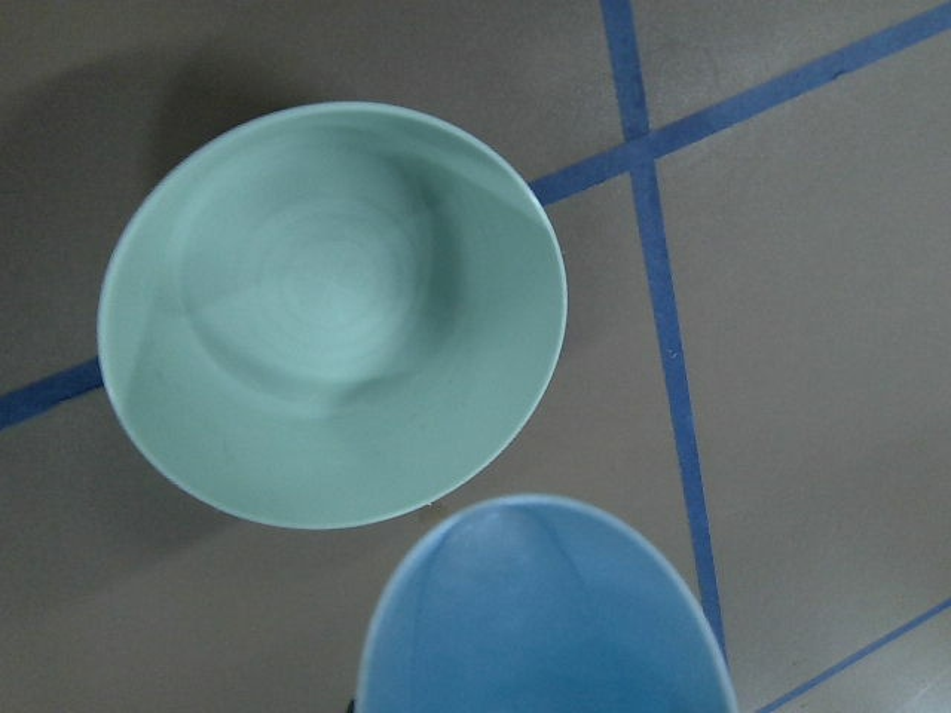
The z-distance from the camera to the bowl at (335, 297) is 8.3 in.
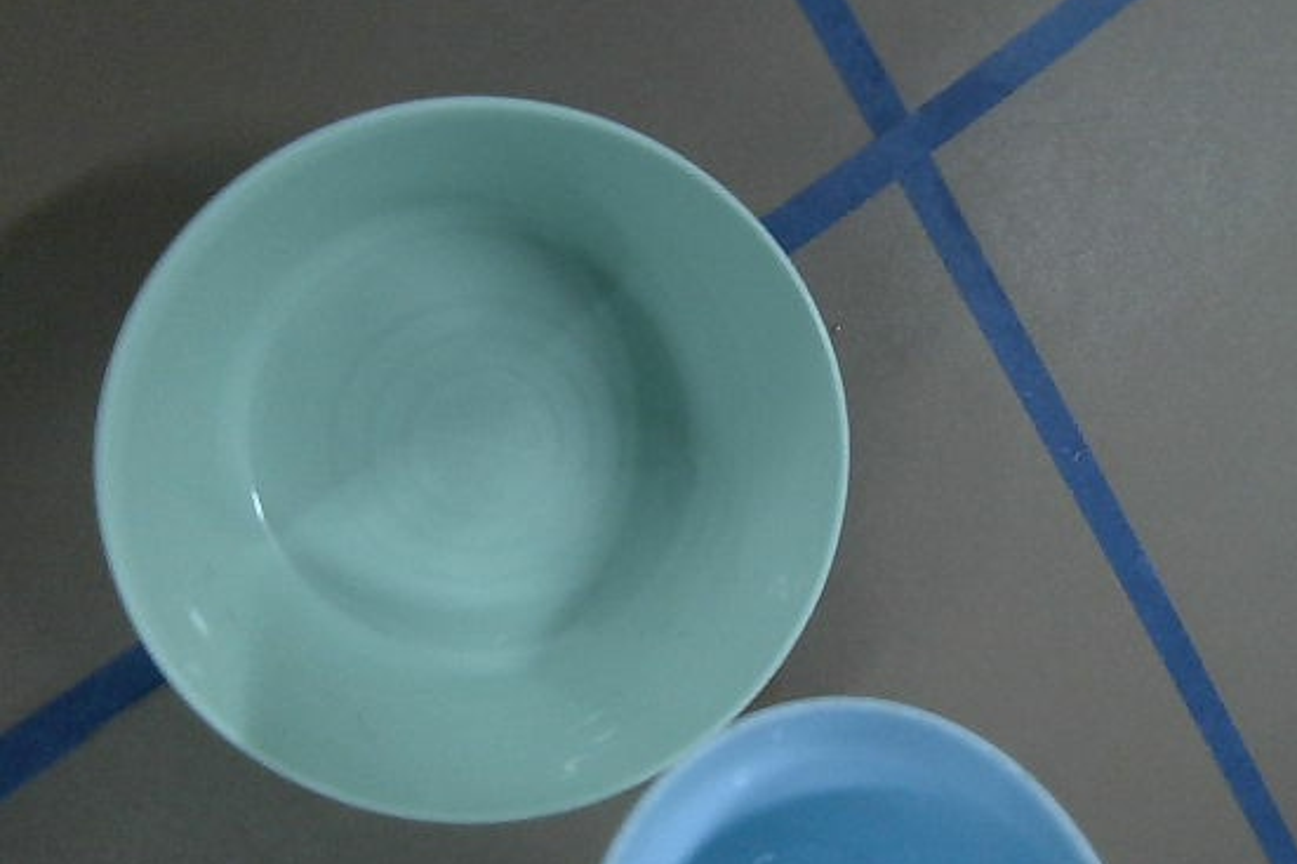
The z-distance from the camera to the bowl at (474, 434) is 8.4 in.
